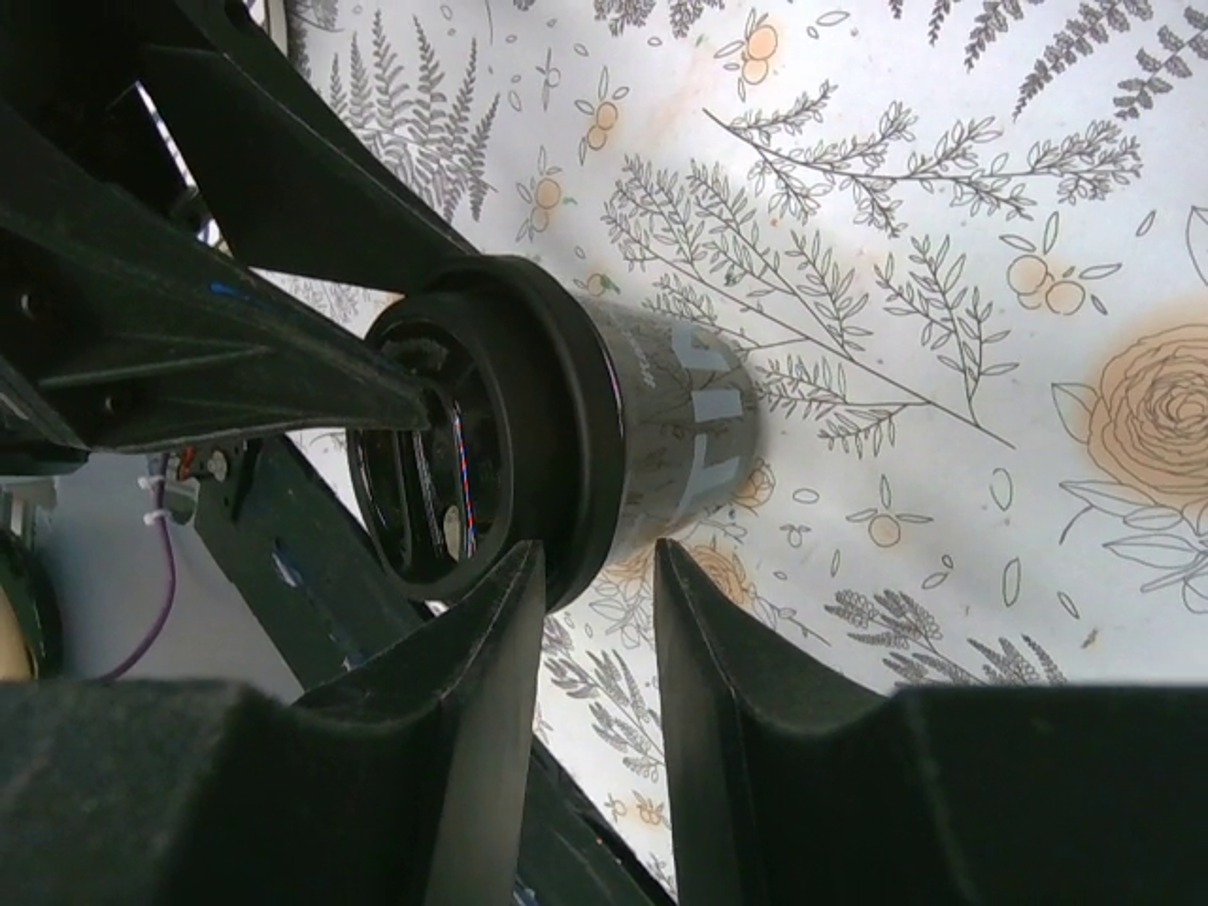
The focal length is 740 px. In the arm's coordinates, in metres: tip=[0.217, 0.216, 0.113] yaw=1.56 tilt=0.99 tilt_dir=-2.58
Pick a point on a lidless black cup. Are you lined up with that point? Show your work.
Lidless black cup: at (593, 423)
Where the gripper would land if lowered straight down: (614, 552)
Offset right in the image ≈ -0.001 m
Offset up in the image ≈ 0.027 m
Image right, in the arm's axes = (cos(yaw), sin(yaw)) = (cos(1.56), sin(1.56)) = (0.011, 1.000)
Image up, in the arm's axes = (-sin(yaw), cos(yaw)) = (-1.000, 0.011)
Move = offset right × image right + offset up × image up = -0.001 × (0.011, 1.000) + 0.027 × (-1.000, 0.011) = (-0.027, -0.001) m
Target = tip + move = (0.217, 0.216) + (-0.027, -0.001) = (0.190, 0.215) m
Length of the move = √((-0.027)² + (-0.001)²) = 0.027 m
Lined up (within 0.02 m)? 0.027 ≥ 0.02, so no
